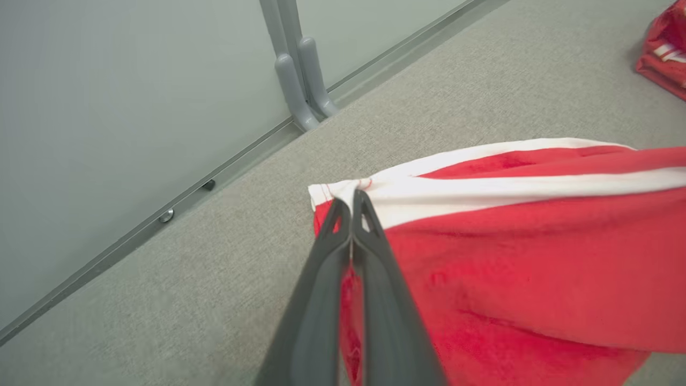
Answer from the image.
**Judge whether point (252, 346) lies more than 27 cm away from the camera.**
no

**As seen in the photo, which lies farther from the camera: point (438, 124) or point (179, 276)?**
point (438, 124)

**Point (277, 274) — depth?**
17.0 cm

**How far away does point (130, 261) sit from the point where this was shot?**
18.6 cm

